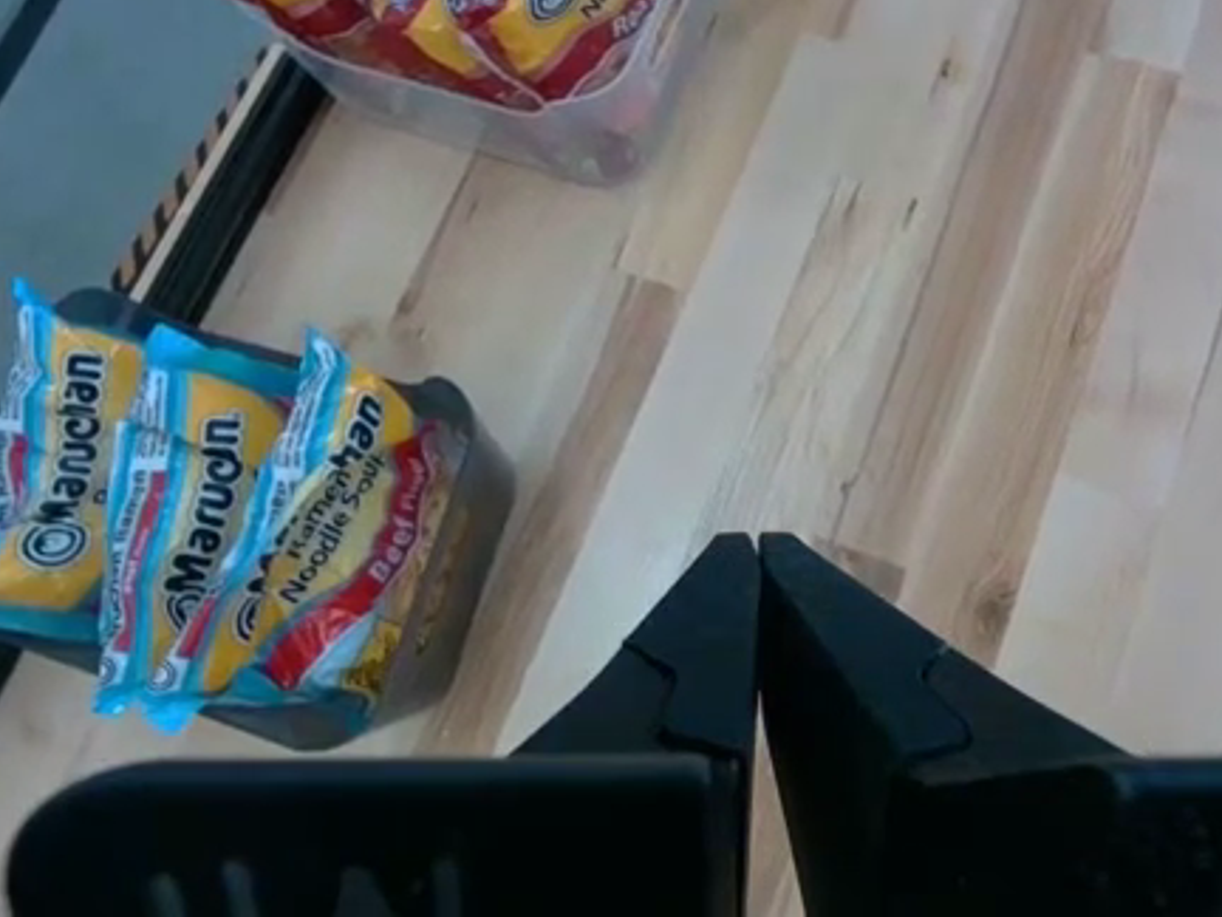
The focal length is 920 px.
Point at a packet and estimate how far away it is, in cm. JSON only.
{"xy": [24, 578], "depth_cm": 33.1}
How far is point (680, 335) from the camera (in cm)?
42.1
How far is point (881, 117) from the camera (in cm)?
44.0
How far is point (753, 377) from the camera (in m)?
0.41
